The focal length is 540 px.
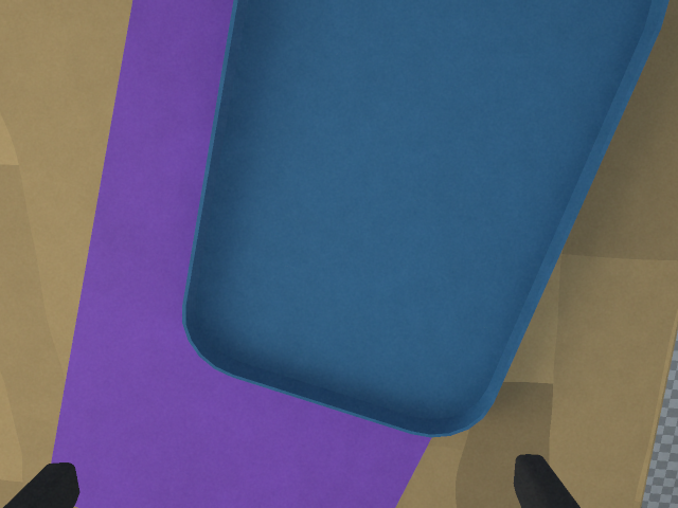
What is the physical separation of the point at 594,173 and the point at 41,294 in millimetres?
362

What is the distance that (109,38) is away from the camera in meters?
0.312

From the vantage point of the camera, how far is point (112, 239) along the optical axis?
356 mm

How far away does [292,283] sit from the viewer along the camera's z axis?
0.342 metres

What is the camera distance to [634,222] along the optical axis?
299 mm

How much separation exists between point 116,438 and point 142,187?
20.3cm

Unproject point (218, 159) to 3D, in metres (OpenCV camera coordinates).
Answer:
(-0.071, -0.056, 0.320)

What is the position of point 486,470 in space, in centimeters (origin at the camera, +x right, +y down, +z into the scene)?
(10.2, 15.0, 37.1)

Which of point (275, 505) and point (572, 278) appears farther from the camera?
point (275, 505)

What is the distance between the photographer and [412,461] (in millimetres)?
378

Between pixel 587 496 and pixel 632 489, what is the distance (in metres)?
0.029

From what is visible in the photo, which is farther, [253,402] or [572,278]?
[253,402]

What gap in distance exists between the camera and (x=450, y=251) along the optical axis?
31.9cm

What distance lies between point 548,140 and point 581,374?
0.150 m

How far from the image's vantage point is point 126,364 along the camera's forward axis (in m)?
0.389

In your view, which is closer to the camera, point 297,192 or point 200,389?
point 297,192

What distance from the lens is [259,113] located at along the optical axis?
0.309 m
